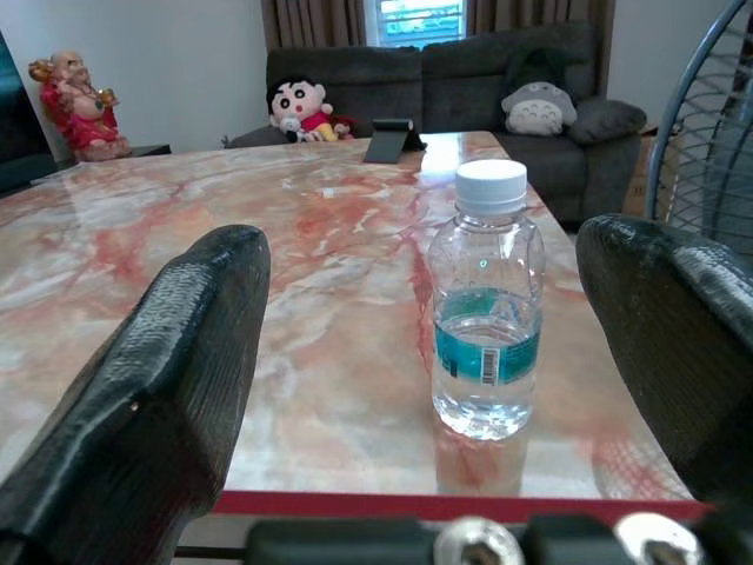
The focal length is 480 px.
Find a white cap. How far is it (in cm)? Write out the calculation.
Position in the image: (490, 187)
Opposite edges: (457, 187), (526, 187)
Size in the image = 526 - 457 = 69 px
Real size ≈ 2.8 cm
Depth = focal length · real size / size in the image = 480 · 2.8 / 69 = 19.5 cm
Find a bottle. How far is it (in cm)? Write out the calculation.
Position in the image: (487, 259)
Opposite edges: (433, 300), (540, 300)
Size in the image = 540 - 433 = 107 px
Real size ≈ 4.8 cm
Depth = focal length · real size / size in the image = 480 · 4.8 / 107 = 21.5 cm
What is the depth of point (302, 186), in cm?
69.9
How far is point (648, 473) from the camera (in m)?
0.219
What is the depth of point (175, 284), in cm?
6.6
